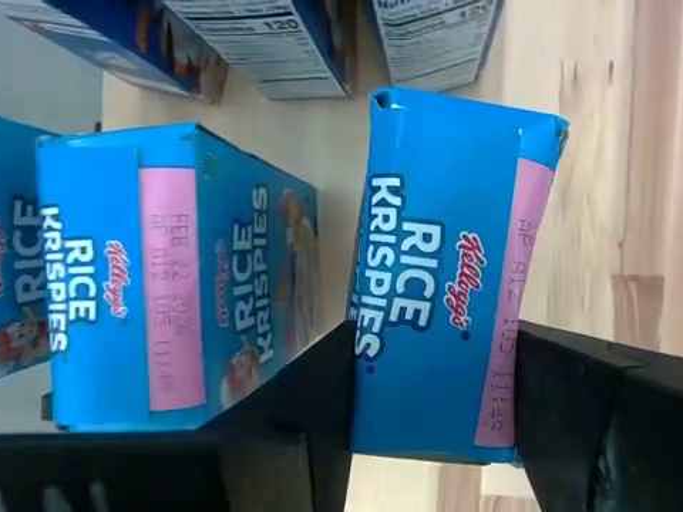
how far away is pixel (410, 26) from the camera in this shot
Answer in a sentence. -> Pixel (410, 26) sits about 5.9 inches away.
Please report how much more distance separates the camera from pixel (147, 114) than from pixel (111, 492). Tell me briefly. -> Roughly 8.1 inches farther from the camera.
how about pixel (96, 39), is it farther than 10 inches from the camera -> no
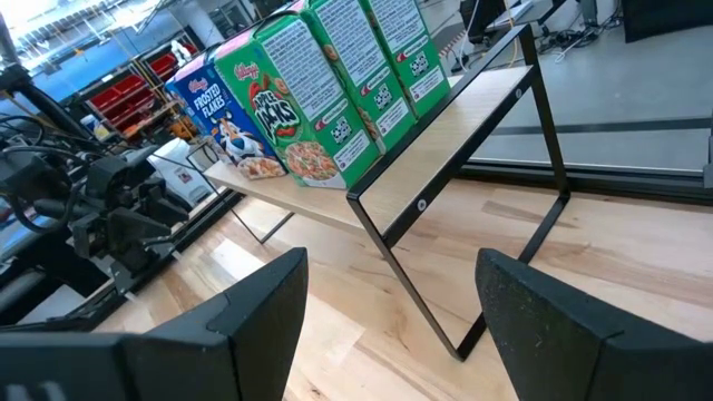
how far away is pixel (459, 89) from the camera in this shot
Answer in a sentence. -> Pixel (459, 89) sits about 9.3 inches away.
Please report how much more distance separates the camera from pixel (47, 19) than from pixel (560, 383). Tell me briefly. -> Roughly 147.4 inches farther from the camera.
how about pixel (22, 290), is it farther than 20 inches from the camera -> yes
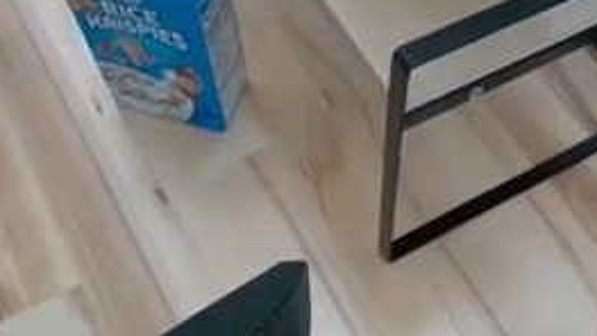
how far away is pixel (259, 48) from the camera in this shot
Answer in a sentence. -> Pixel (259, 48) sits about 19.5 inches away.
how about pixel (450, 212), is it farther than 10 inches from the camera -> yes
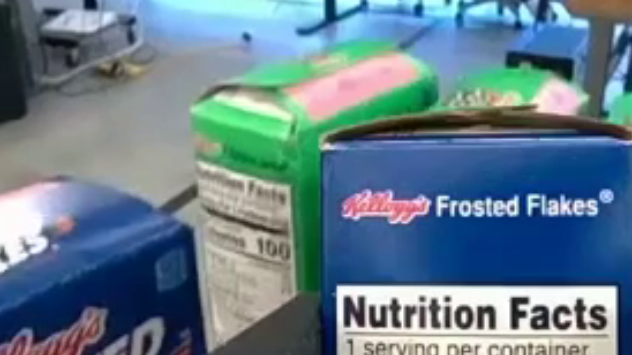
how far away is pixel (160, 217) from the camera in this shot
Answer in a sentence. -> Pixel (160, 217) sits about 6.1 inches away.
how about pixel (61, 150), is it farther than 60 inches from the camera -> yes
